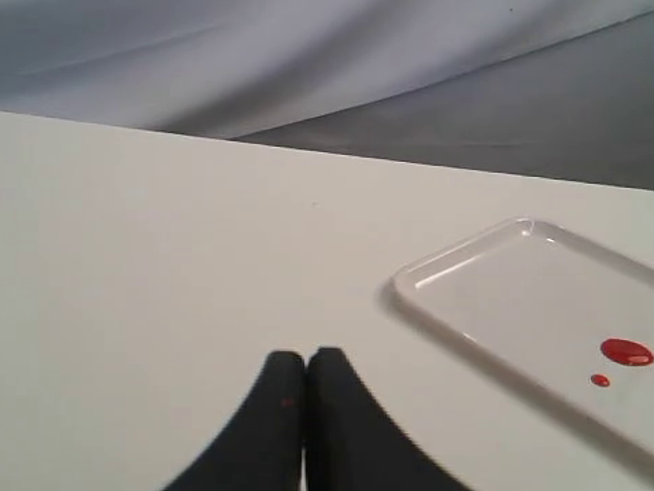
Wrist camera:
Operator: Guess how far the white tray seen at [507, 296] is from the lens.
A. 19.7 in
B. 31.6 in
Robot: A.
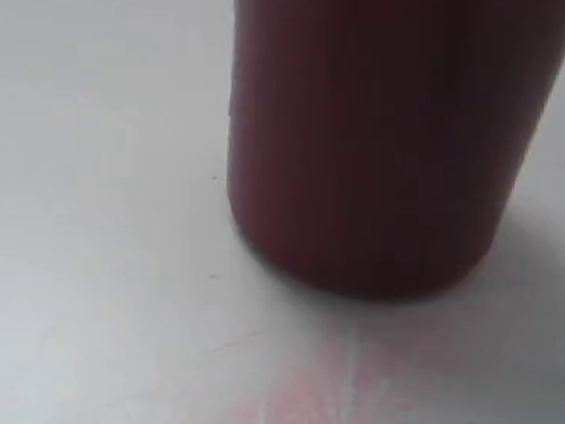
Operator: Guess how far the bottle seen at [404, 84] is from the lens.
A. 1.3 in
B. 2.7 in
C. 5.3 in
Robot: C.
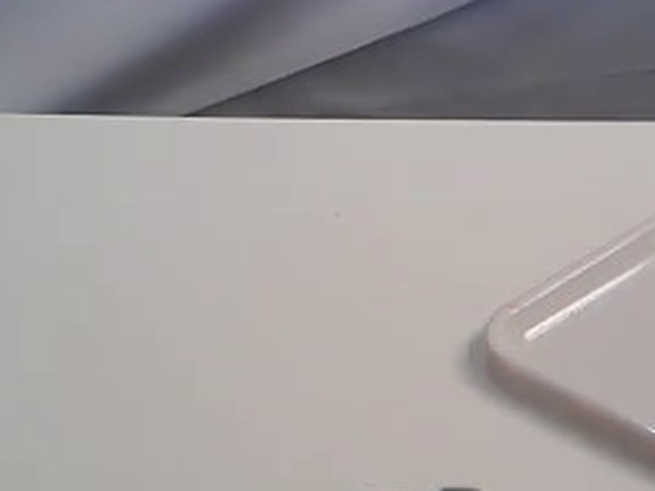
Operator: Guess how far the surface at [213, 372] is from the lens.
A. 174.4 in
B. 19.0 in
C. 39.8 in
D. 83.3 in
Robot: B.
